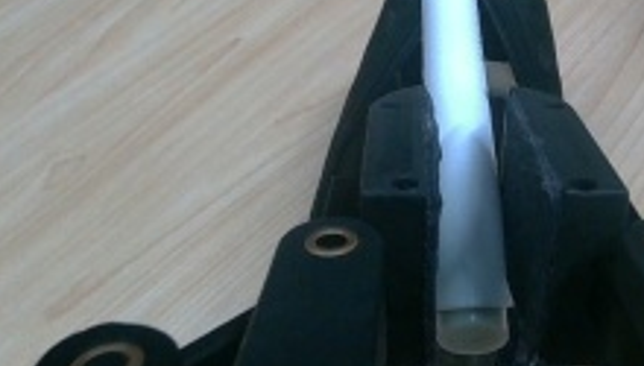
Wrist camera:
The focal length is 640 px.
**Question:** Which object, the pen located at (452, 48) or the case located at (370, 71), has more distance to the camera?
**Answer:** case

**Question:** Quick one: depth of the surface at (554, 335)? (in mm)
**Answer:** 81

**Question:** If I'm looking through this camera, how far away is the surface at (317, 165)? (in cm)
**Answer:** 27.6

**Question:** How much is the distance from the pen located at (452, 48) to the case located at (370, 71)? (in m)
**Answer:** 0.075

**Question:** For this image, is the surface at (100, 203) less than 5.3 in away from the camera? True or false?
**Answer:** False.

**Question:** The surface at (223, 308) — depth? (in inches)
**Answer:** 9.7

